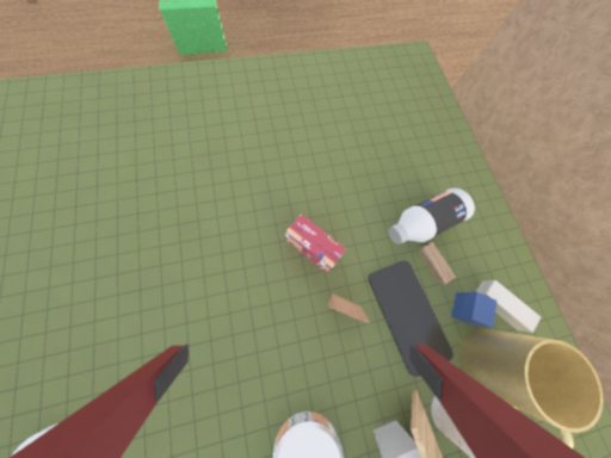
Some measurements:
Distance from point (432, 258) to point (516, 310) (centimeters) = 13.9
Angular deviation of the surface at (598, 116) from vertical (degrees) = 0
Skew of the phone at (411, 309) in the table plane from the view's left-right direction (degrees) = 69
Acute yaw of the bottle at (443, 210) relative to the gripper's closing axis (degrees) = 27
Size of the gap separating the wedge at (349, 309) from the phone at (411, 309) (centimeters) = 2.7
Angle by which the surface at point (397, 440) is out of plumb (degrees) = 0
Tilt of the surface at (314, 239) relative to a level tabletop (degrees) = 0
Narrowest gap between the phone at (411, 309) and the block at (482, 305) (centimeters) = 2.7
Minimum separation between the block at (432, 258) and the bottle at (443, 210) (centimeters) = 1.0
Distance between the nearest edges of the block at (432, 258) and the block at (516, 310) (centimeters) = 4.4
